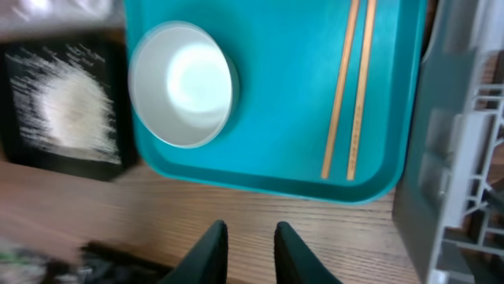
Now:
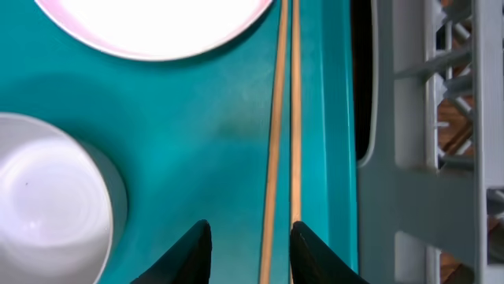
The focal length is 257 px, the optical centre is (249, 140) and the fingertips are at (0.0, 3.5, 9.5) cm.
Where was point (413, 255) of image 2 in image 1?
[441, 126]
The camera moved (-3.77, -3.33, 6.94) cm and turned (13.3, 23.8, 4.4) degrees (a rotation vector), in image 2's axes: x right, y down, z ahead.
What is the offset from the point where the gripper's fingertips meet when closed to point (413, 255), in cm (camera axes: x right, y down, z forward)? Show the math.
Match in image 1: (441, 126)
Lens distortion: small
With the camera's turn undone = (441, 126) rotated by (-13.3, -23.8, -4.4) degrees = (310, 175)
Disparity in x = 310 − 413 = -103 px
Pixels from centre = 310 − 249 = 61 px
Depth = (focal length × move right − pixels from centre × move ahead) ÷ disparity = (257 × (-3.77) − 61 × 6.94) ÷ (-103) = (-968.89 − 423.34) ÷ (-103) = -1392.23 ÷ (-103) = 13.5 cm
Right of the camera = (x − centre x) × depth ÷ focal length = (413 − 249) × 13.5 ÷ 257 = 8.6 cm
Down from the camera = (y − centre y) × depth ÷ focal length = (255 − 140) × 13.5 ÷ 257 = 6.0 cm
From the fingertips = (right, down, depth) − fingertips = (8.6, 6.0, 13.5) − (0.0, 3.5, 9.5) = (8.6, 2.5, 4.0) cm
Between the fingers? no
